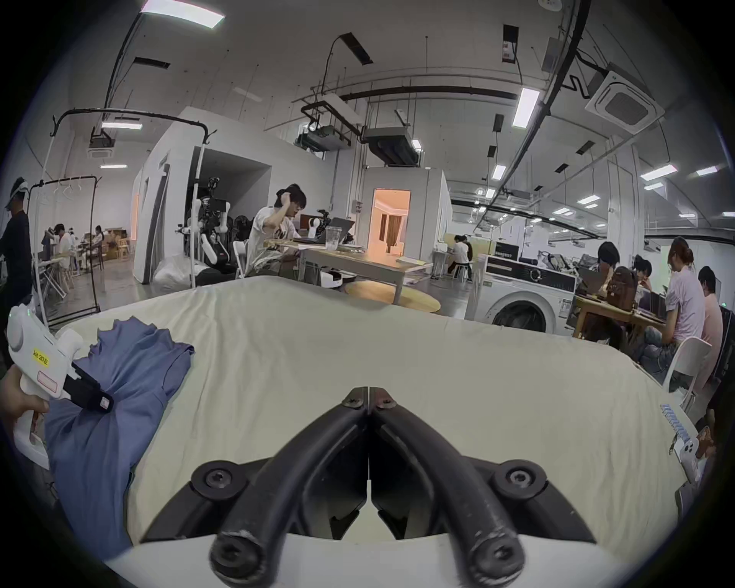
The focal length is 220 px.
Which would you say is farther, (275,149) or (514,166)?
(514,166)

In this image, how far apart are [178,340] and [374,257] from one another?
0.972 meters

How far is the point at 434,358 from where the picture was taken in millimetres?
510

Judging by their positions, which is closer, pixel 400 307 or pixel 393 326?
pixel 393 326

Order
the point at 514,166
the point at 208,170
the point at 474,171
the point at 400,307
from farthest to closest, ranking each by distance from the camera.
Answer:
the point at 474,171
the point at 514,166
the point at 208,170
the point at 400,307

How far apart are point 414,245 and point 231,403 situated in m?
6.091

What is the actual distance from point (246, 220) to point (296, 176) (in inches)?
68.36

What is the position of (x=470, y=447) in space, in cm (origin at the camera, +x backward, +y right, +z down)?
(-24.4, 15.1, 22.3)

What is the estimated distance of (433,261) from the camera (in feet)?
19.452

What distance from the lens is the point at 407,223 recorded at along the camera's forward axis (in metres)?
5.906

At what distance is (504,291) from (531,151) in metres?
8.074

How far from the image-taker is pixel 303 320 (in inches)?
24.93

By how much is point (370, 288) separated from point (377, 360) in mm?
1373

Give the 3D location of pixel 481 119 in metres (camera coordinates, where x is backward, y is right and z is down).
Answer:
(-4.587, 3.455, -5.312)

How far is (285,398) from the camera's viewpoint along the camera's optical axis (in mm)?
314

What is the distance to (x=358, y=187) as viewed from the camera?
5.921m

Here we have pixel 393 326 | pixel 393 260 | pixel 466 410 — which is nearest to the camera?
pixel 466 410

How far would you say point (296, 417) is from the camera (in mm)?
279

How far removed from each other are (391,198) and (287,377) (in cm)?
667.5

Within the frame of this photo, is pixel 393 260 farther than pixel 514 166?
No

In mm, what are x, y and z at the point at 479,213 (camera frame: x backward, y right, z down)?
(-6756, 3964, -2876)

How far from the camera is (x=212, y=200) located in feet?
6.970

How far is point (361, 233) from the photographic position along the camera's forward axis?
251.99 inches
